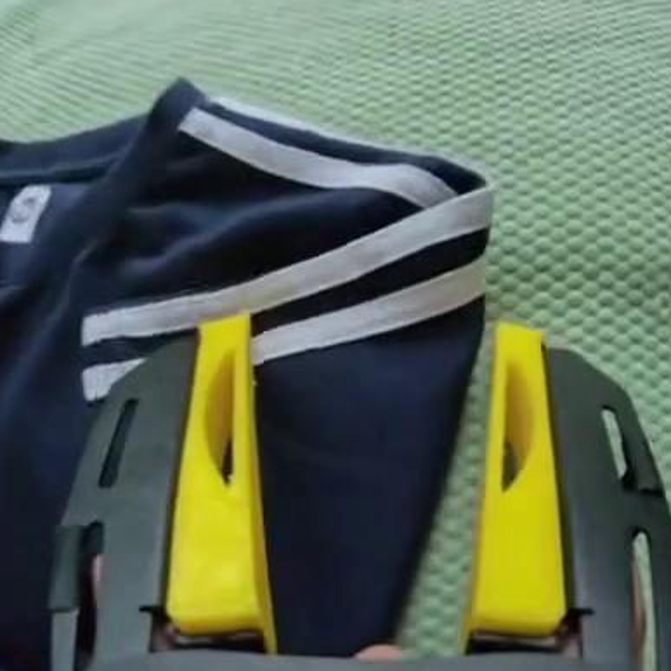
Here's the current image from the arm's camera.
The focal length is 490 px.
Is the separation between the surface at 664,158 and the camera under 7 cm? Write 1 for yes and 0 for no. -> 0
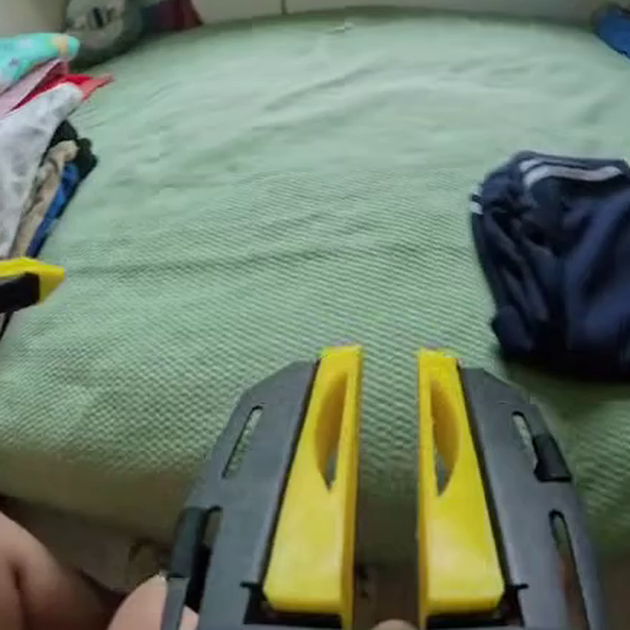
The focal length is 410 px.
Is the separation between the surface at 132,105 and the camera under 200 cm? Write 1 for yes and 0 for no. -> 1
